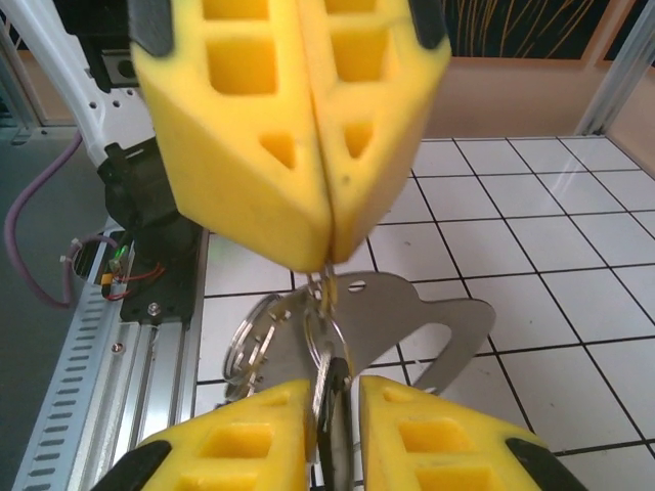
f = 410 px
Tell me how far it is between the surface at (213, 287) and the surface at (436, 258). Answer in a sentence.
The direct distance between the surface at (213, 287) and the surface at (436, 258) works out to 0.269 meters.
From where this photo was taken, how far away is the surface at (128, 80)? Answer in a sentence.
The camera sees the surface at (128, 80) at a depth of 0.124 meters.
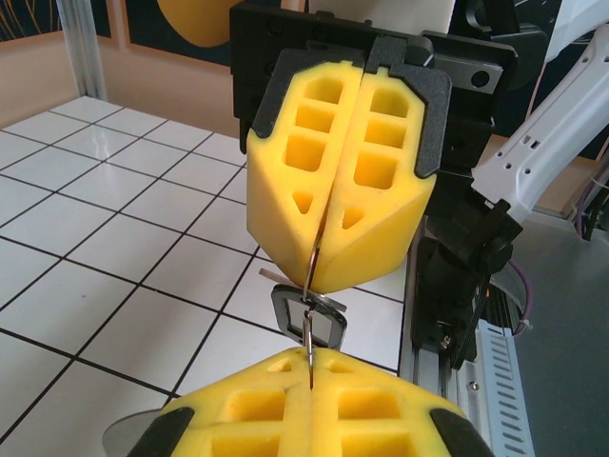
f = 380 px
Tell me how far it is between the surface at (33, 65) and the surface at (597, 154). Answer in a sentence.
The direct distance between the surface at (33, 65) and the surface at (597, 154) works out to 1.022 meters.
From where this photo was taken, how far away is the surface at (405, 164)? Answer in a sentence.
The camera sees the surface at (405, 164) at a depth of 0.097 meters.
